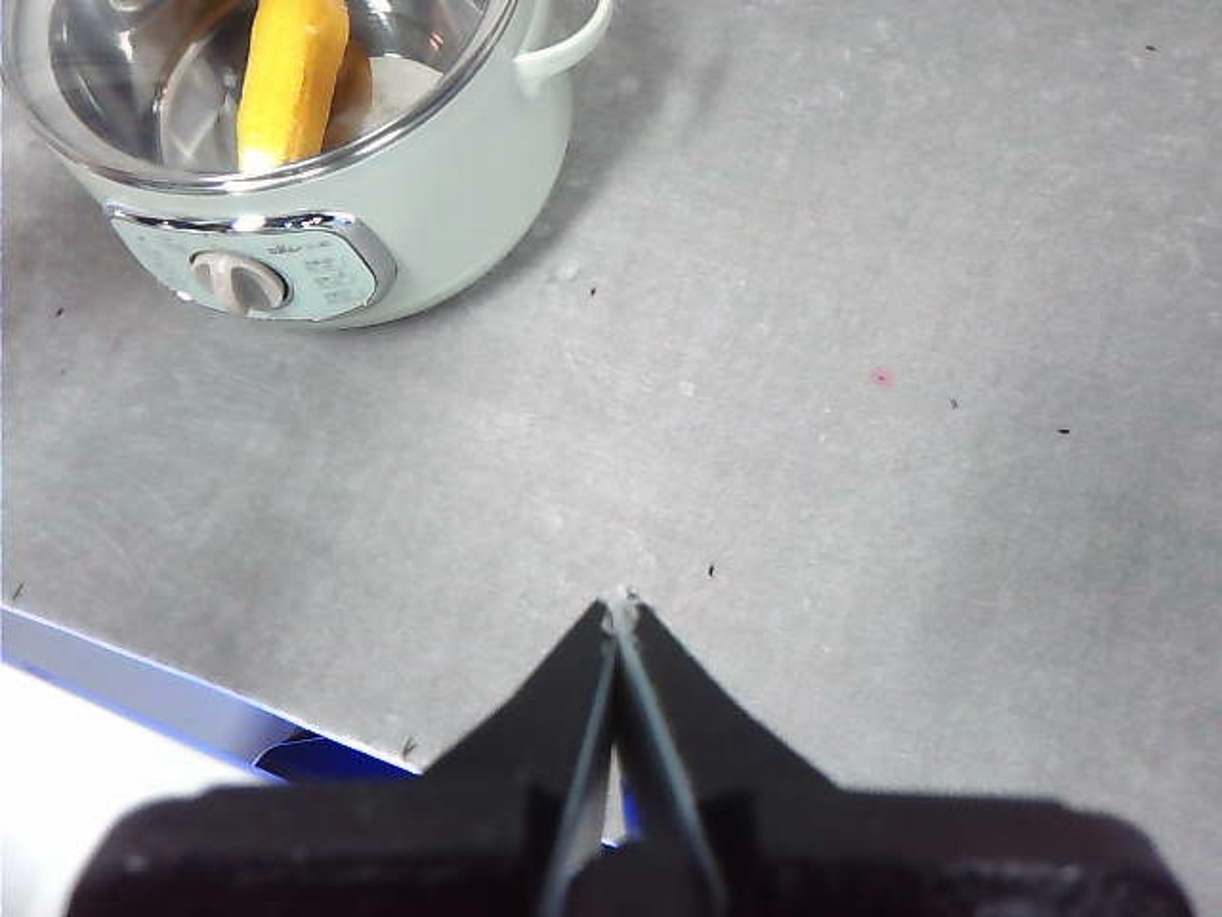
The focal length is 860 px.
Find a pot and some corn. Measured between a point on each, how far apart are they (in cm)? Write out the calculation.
Pot: at (440, 211), depth ~ 38.9 cm
Corn: at (296, 75), depth ~ 41.9 cm
Gap in the image plane ~ 10.6 cm
Depth gap = 41.9 - 38.9 = 3.0 cm
Straight-line distance = sqrt(gap in the image plane**2 + depth gap**2) = sqrt(10.6**2 + 3.0**2) = 11.0 cm
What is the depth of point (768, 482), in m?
0.428
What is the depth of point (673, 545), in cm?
42.2
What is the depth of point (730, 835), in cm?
6.5
